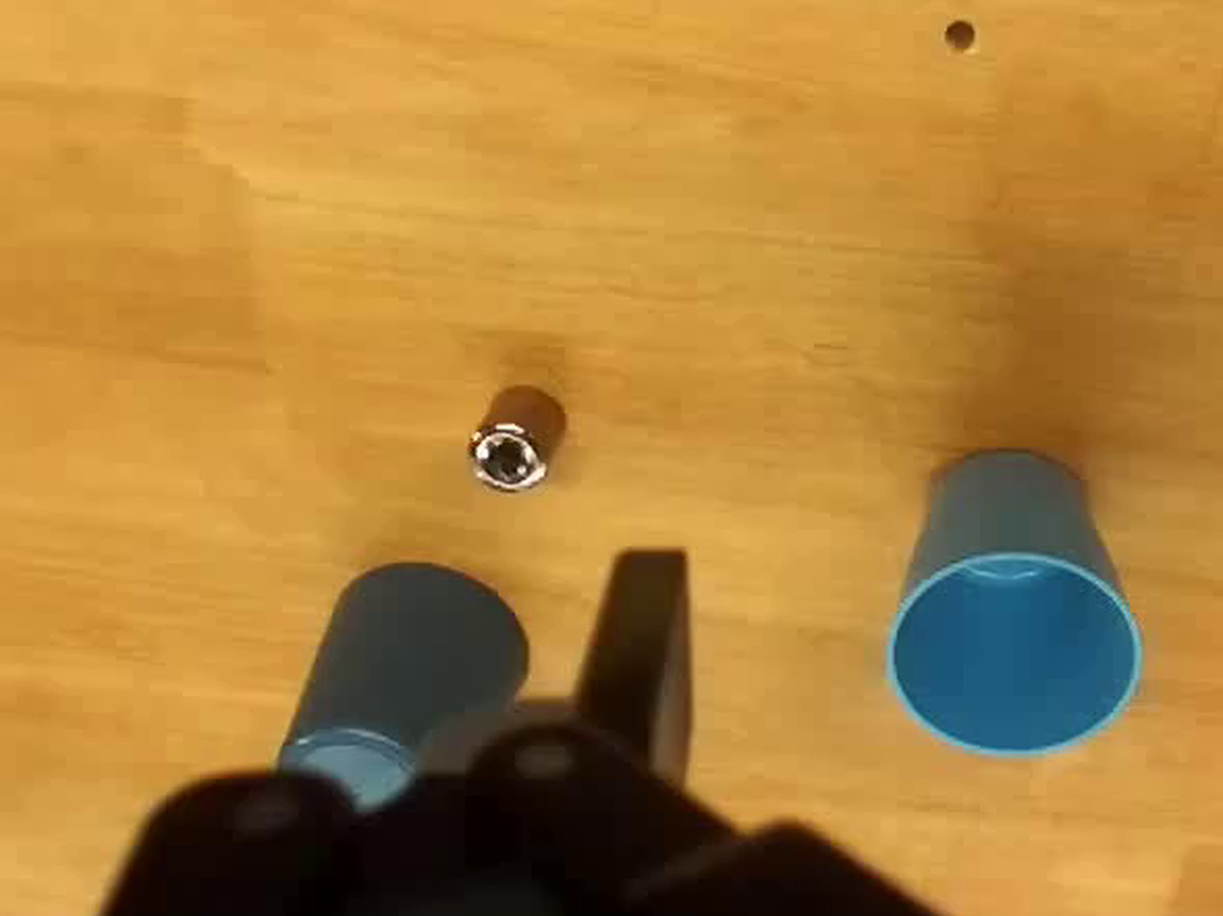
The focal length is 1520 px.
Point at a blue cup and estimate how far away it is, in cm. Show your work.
Position in the image: (1010, 640)
Opposite edges: (985, 753), (1067, 470)
Span in the image = √((1067 - 985)² + (753 - 470)²) = 295 px
Actual span ≈ 9.9 cm
Distance from the camera = focal length · actual span / span in the image = 1520 · 9.9 / 295 = 51.0 cm
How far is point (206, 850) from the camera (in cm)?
10.0
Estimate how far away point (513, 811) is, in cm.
10.8
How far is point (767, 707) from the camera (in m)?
0.586
